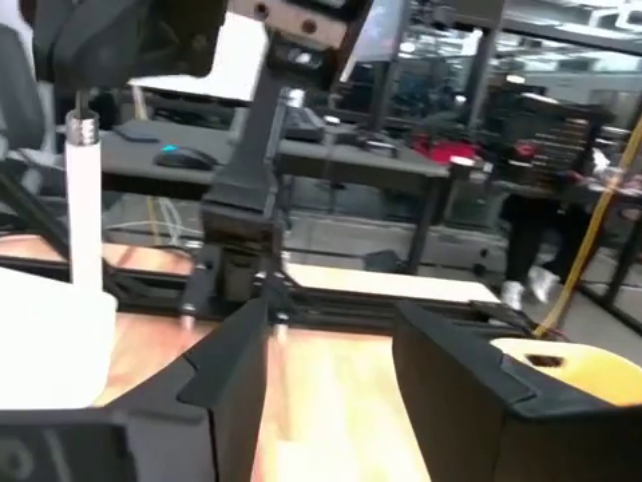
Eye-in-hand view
Which of pixel (463, 451) or pixel (202, 58) is the shorter distance from the camera?
Pixel (463, 451)
What's the depth of pixel (46, 331) in this frame?
14.9 inches
I'd like the distance from the camera to pixel (341, 221).
145.2 inches
What's the range from the camera to pixel (254, 366)?
3.3 inches
